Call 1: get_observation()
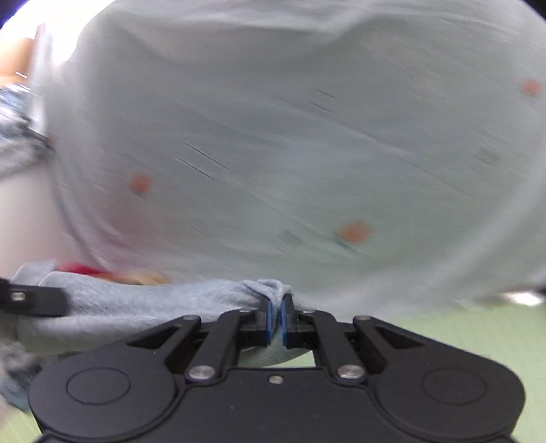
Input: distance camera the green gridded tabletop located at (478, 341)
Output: 35.0 centimetres
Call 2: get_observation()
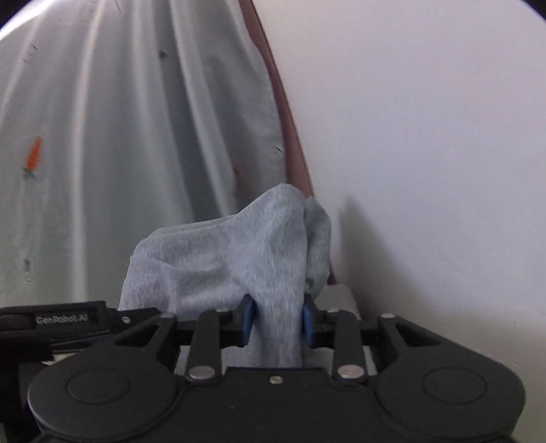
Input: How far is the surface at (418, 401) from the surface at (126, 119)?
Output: 40.2 centimetres
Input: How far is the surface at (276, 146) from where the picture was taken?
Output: 36.0 centimetres
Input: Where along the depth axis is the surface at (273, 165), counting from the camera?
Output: 37.2 centimetres
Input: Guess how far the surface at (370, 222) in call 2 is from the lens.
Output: 24.0 centimetres
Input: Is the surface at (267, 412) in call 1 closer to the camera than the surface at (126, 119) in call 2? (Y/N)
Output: Y
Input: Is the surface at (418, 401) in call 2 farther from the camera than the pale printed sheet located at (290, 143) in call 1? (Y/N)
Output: N
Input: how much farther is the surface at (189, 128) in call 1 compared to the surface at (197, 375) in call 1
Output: 36.4 centimetres
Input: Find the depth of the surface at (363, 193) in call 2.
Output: 23.2 centimetres
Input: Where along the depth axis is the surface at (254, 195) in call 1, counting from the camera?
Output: 46.7 centimetres
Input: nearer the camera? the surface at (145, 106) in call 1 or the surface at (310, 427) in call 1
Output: the surface at (310, 427) in call 1
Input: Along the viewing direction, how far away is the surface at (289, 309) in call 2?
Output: 11.7 centimetres
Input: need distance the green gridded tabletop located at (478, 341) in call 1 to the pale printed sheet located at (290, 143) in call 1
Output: 51.8 centimetres
